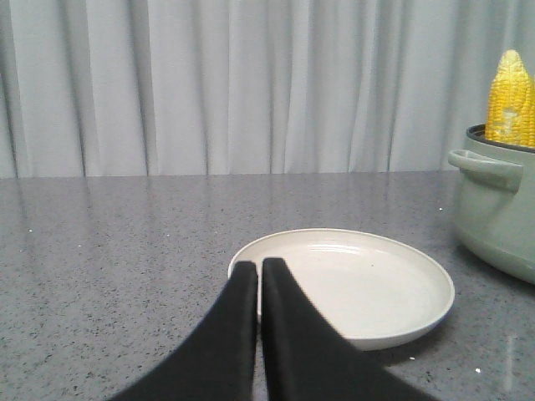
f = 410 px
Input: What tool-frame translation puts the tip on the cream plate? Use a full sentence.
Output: The gripper-frame move from the fingertips to the cream plate is 115 mm right, 162 mm down and 217 mm forward.
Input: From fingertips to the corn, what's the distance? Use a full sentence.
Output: The separation between the fingertips and the corn measures 424 mm.
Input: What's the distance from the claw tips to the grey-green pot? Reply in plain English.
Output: Straight-line range from the fingertips to the grey-green pot: 354 mm.
